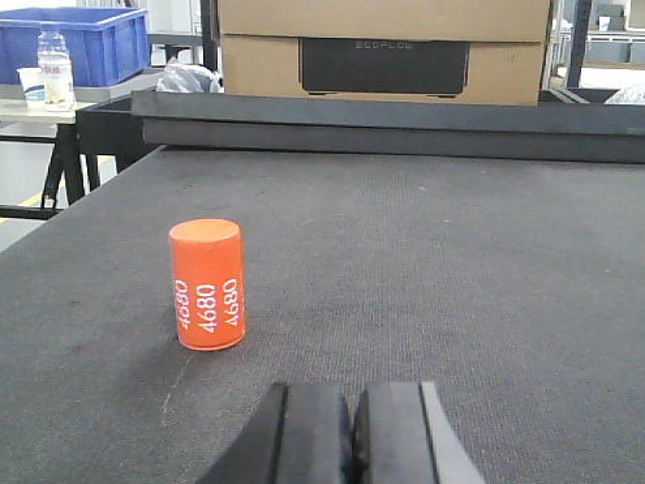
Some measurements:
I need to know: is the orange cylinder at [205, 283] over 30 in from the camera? No.
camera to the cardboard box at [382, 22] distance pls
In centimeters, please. 90.6 cm.
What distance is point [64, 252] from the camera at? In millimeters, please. 612 mm.
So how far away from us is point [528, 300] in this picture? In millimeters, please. 510 mm.
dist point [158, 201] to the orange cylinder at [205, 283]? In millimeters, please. 360 mm.
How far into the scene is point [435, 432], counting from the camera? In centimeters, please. 9.5 cm.
